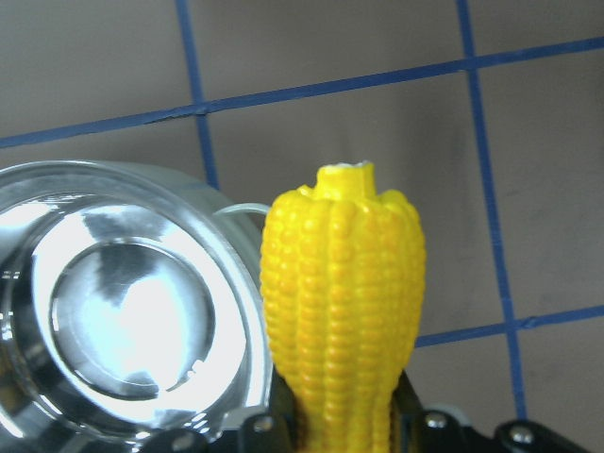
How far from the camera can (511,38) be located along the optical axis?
38.3cm

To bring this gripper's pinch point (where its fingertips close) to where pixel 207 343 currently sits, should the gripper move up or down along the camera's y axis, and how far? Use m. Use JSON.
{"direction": "down", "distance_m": 0.035}

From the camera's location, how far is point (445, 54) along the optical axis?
15.08 inches

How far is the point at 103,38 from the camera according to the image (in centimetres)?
37.9

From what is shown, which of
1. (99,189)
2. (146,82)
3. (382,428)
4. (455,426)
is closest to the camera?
(455,426)

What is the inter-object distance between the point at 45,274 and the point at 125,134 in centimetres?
13.4

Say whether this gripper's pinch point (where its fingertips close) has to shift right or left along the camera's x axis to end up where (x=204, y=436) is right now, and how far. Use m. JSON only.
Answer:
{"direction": "left", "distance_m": 0.037}

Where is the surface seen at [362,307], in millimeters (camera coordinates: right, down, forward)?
(18, 24, 131)

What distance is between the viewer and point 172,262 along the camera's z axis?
352 millimetres

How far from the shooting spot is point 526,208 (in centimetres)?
39.3

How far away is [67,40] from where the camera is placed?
14.92 inches

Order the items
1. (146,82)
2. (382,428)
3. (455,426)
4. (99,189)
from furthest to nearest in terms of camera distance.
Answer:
(146,82) > (99,189) > (382,428) > (455,426)

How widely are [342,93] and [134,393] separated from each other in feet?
1.009

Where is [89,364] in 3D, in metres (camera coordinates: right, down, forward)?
(-0.176, 0.112, 0.358)

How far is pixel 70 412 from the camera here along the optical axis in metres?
0.348

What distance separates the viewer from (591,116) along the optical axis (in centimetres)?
38.8

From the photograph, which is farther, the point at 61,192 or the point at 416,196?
the point at 416,196

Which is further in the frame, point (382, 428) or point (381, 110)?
point (381, 110)

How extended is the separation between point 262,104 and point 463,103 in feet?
0.581

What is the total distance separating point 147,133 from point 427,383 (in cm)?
33.8

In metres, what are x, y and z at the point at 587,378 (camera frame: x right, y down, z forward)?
(0.263, 0.140, 0.404)

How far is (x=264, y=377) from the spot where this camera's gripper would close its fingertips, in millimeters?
112

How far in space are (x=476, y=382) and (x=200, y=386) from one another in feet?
0.813

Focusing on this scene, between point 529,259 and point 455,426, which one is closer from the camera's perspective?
point 455,426

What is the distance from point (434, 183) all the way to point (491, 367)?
178 mm

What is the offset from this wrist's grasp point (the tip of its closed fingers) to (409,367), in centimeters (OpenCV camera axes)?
(8.5, 7.1, 24.2)

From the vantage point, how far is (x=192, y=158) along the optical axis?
1.269 ft
